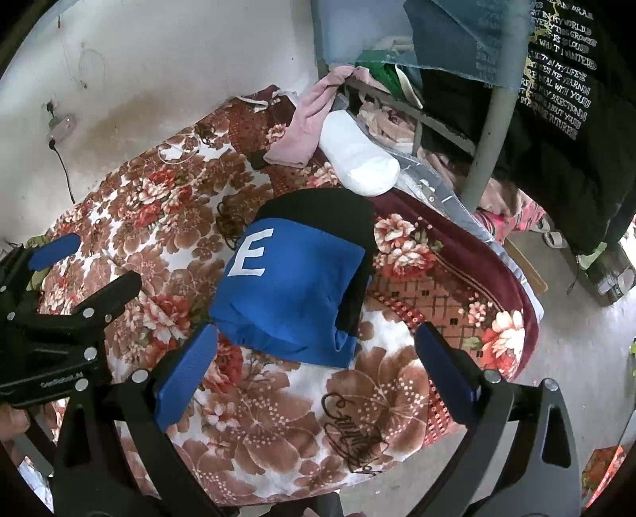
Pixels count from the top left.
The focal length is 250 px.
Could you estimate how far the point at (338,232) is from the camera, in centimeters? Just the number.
44.4
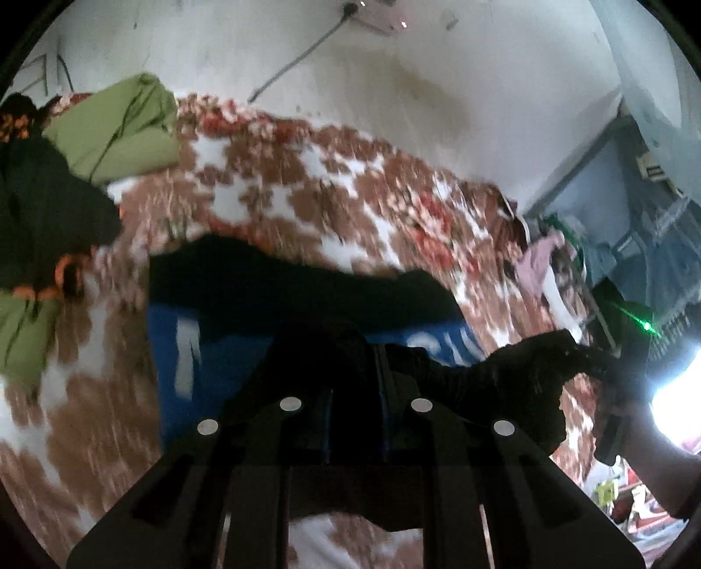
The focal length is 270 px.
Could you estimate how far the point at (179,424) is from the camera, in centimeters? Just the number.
19.5
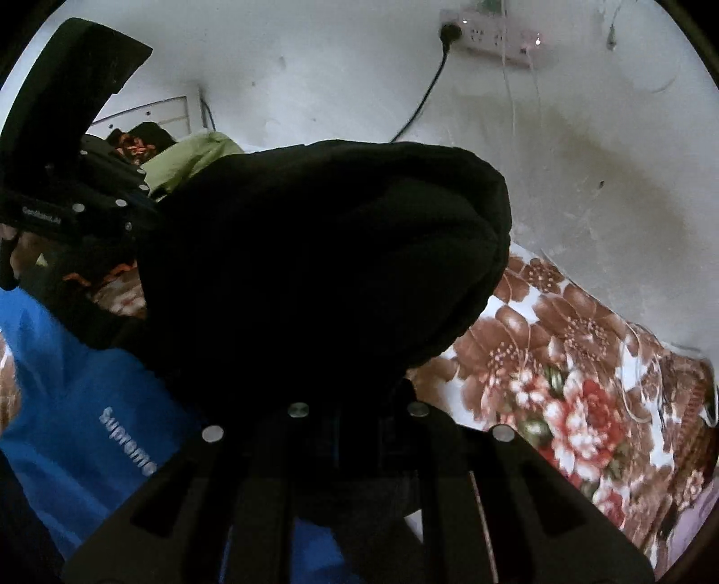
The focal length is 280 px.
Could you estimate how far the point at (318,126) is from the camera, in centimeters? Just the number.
56.7
